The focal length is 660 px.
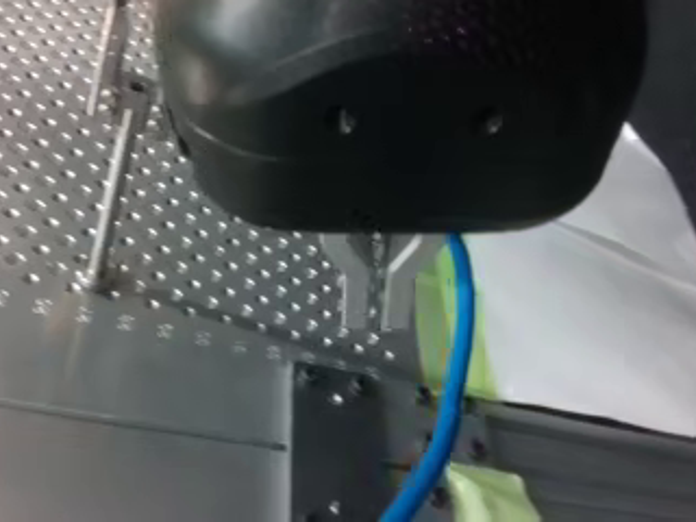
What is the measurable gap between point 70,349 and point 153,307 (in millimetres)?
50

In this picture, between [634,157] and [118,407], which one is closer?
[118,407]

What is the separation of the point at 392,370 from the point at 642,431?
19.2 cm

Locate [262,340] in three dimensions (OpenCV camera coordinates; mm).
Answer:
(-48, 44, 363)

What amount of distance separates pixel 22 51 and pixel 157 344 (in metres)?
0.237

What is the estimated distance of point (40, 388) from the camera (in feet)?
0.969

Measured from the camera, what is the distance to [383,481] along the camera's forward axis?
335 millimetres

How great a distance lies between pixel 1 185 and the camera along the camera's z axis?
358 millimetres

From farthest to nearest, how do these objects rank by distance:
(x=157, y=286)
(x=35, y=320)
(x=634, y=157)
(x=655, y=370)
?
1. (x=634, y=157)
2. (x=655, y=370)
3. (x=157, y=286)
4. (x=35, y=320)

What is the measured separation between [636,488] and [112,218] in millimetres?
353

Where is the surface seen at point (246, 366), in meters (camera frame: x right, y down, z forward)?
(-0.054, 0.056, 0.348)

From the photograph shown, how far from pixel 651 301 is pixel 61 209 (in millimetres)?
465

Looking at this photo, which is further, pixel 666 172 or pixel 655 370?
pixel 666 172

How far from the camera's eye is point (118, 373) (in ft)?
1.036

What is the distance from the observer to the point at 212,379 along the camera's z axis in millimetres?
334

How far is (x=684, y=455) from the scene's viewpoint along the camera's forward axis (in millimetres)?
460

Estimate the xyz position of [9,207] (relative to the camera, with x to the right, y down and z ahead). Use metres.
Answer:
(-0.181, -0.029, 0.351)

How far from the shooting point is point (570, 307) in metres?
0.504

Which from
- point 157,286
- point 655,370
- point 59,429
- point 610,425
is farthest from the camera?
point 655,370

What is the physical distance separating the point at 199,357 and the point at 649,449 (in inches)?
12.16

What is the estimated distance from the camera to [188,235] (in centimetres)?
38.9

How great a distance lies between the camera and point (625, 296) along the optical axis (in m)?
0.550

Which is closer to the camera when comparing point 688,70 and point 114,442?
point 114,442
